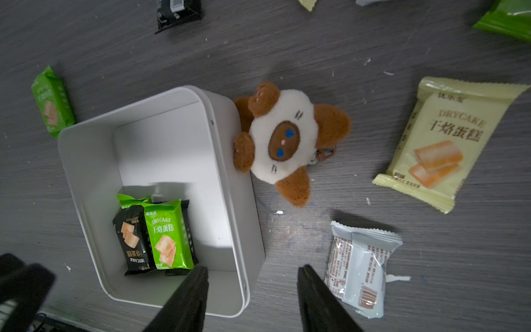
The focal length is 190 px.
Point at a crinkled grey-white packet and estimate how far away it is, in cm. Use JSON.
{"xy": [359, 267], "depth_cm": 16.3}
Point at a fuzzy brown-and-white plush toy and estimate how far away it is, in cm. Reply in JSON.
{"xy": [276, 135], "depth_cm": 14.5}
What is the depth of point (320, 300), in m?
0.062
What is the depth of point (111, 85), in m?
0.240
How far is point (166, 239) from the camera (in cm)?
20.0
